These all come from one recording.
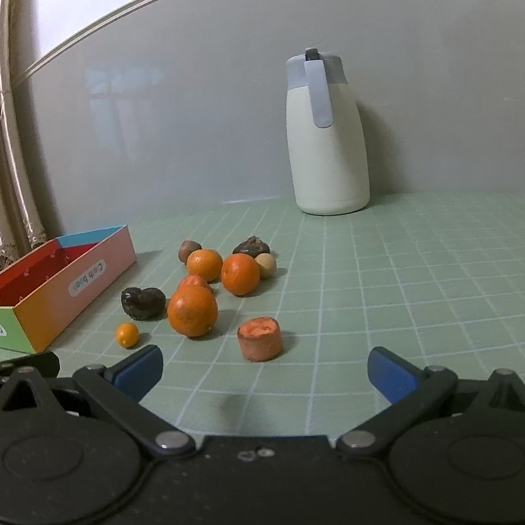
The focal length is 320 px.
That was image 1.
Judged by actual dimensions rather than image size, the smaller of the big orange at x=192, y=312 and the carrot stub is the carrot stub.
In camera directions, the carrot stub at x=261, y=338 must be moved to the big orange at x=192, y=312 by 5.2 centimetres left, 1.4 centimetres up and 2.8 centimetres forward.
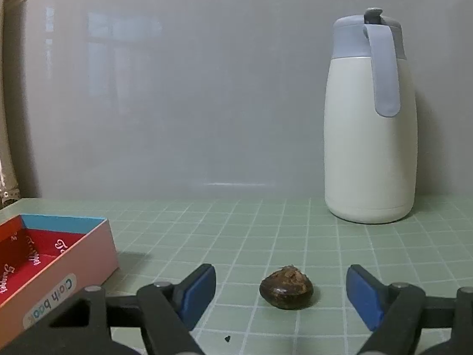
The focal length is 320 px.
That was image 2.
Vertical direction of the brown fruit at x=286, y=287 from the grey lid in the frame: down
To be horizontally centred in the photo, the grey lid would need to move left.
